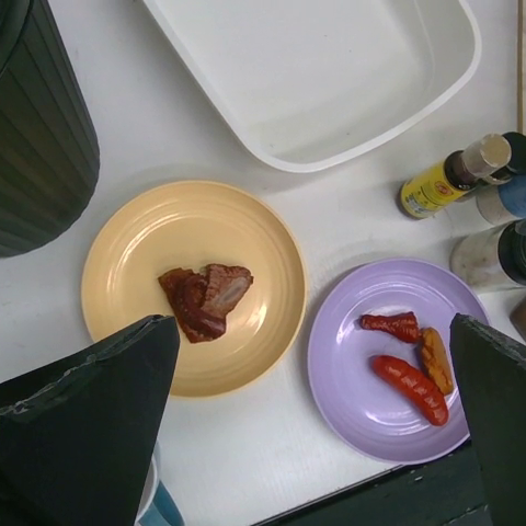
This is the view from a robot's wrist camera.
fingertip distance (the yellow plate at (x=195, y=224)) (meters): 0.335
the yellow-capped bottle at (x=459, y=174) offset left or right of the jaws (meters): 0.121 to the right
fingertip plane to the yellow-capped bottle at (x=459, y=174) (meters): 0.238
